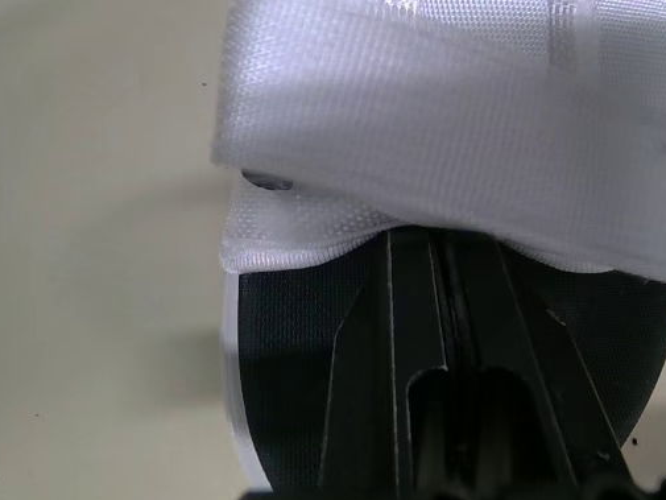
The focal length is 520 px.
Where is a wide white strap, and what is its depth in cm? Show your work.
Location: (414, 118)
Edge pixels: (488, 231), (526, 57)
Span in pixels = sqrt((526 - 488)^2 + (231 - 57)^2) = 178 px
Actual span: about 2.5 cm
Distance = focal length * actual span / span in pixels = 520 * 2.5 / 178 = 7.3 cm
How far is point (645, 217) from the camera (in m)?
0.07
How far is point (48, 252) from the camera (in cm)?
10.7
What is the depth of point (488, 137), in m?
0.07
